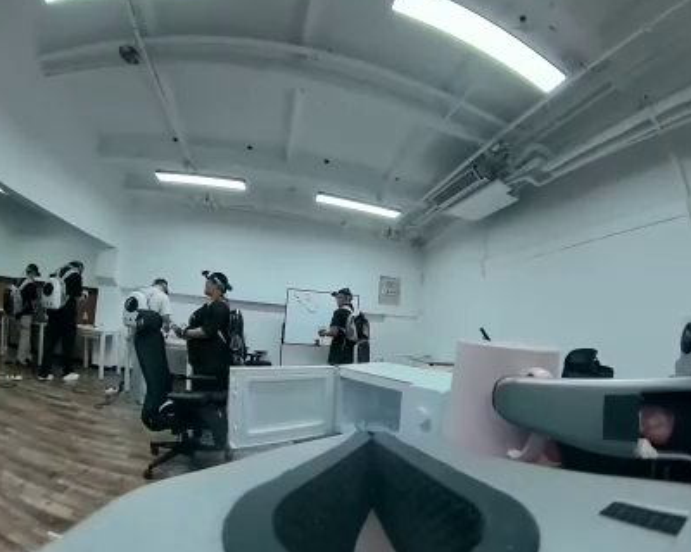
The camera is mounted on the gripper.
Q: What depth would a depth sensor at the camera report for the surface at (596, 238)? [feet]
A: 6.5 feet
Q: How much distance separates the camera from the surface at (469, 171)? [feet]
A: 9.0 feet
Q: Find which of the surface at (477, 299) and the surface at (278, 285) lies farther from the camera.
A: the surface at (278, 285)
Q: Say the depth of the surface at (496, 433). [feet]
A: 0.4 feet
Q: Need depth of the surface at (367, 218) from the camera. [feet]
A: 15.8 feet
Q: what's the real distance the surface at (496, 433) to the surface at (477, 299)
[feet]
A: 12.8 feet
